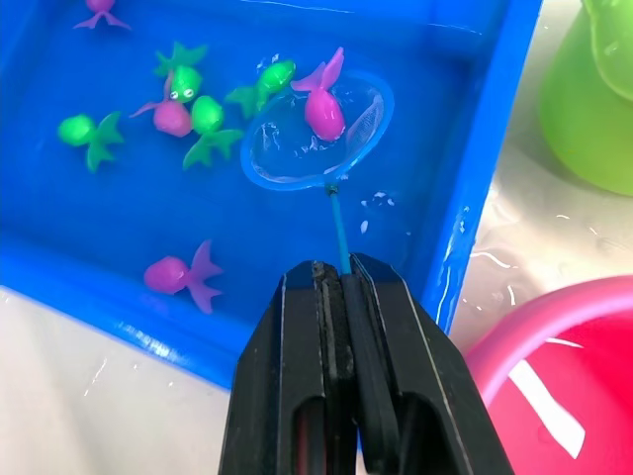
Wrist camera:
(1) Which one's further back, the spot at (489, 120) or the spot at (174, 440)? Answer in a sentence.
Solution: The spot at (174, 440) is further.
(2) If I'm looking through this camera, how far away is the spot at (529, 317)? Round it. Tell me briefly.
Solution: 4 in, roughly.
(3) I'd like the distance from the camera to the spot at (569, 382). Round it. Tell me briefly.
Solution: 6 in or so.
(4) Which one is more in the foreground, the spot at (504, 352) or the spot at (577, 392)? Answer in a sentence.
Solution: It's the spot at (504, 352).
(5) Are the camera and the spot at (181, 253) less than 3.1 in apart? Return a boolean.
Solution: false
